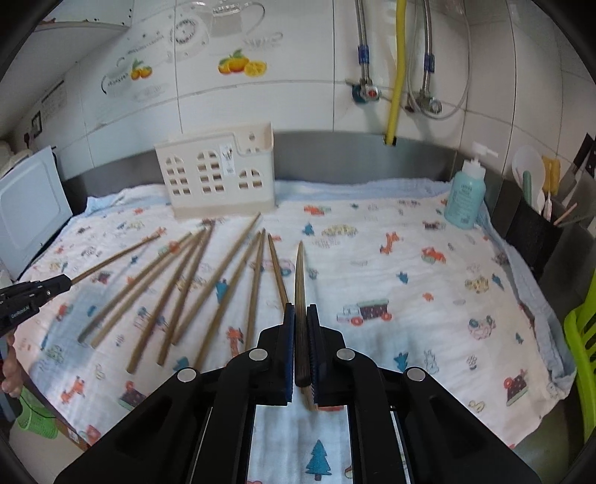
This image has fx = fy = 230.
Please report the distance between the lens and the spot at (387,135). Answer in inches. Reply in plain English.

The spot at (387,135) sits 16.1in from the camera.

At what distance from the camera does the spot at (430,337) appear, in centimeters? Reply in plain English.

The camera is separated from the spot at (430,337) by 18.8cm.

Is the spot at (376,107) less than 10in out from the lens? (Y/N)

N.

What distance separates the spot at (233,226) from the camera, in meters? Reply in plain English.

The spot at (233,226) sits 0.345m from the camera.

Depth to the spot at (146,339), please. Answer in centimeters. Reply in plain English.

The spot at (146,339) lies at roughly 18.8cm from the camera.

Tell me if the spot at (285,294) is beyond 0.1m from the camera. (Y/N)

Y.

